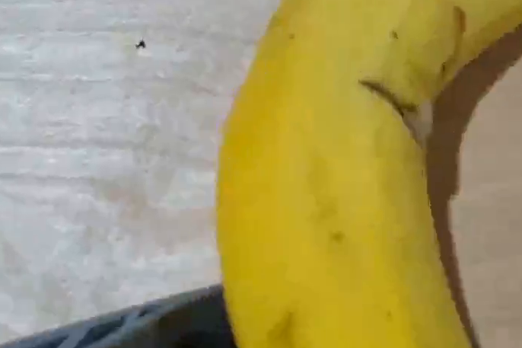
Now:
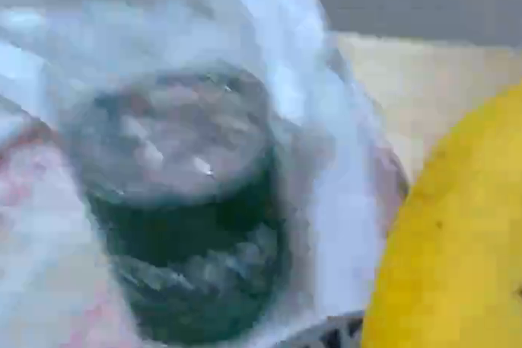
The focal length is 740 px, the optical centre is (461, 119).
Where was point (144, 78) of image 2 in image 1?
out of view
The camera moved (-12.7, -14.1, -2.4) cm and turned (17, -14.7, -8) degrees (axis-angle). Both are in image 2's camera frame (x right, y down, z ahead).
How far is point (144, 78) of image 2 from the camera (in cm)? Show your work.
In image 1: out of view, so can't triangulate
Estimated depth: about 17.7 cm
